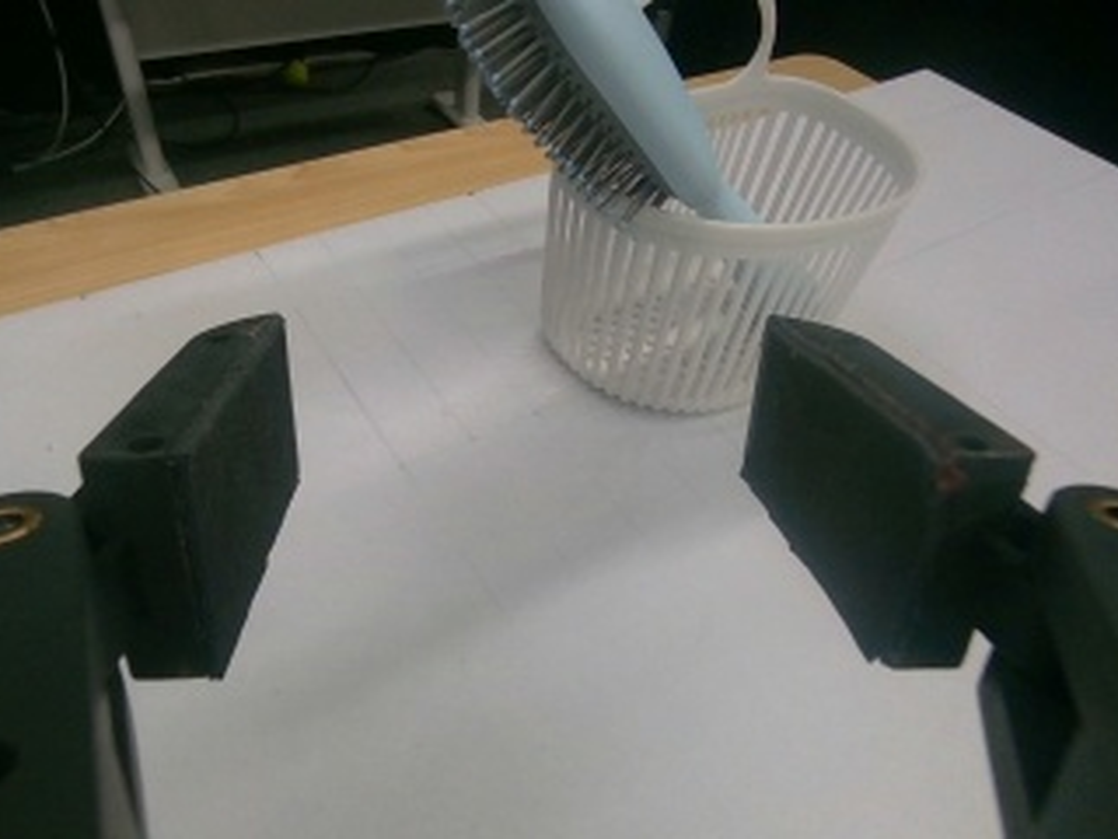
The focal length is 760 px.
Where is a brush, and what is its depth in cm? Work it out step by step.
Position in the image: (581, 78)
Opposite edges: (546, 145), (672, 64)
Apparent span = √((672 − 546)² + (145 − 64)²) = 150 px
Actual span ≈ 4.2 cm
Distance = focal length × actual span ÷ apparent span = 760 × 4.2 ÷ 150 = 21.3 cm
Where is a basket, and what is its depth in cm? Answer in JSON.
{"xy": [669, 284], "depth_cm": 25.9}
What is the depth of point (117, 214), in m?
0.407
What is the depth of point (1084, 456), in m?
0.316
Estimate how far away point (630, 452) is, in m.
0.295
